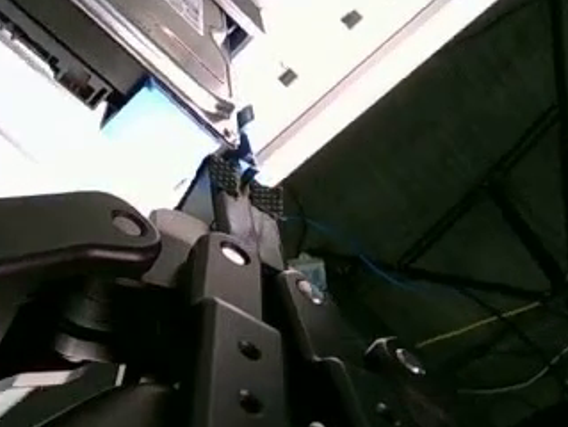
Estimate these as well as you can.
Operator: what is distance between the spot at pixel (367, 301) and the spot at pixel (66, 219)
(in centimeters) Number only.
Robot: 138.2
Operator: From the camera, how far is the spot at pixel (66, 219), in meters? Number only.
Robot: 0.103
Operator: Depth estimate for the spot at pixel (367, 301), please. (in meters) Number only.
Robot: 1.458
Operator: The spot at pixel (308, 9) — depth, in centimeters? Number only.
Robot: 33.6
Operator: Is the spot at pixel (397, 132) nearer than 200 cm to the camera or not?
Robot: yep
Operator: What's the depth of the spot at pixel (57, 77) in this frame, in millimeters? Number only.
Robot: 180
